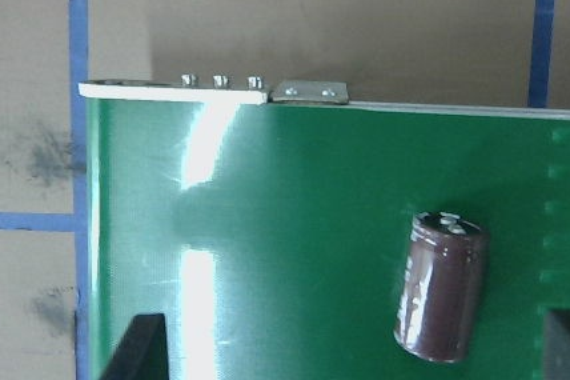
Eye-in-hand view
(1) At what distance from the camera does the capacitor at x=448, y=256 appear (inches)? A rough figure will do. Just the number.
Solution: 10
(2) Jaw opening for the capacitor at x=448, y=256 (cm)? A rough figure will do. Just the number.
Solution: 3
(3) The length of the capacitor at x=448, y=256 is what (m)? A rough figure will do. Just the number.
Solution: 0.06
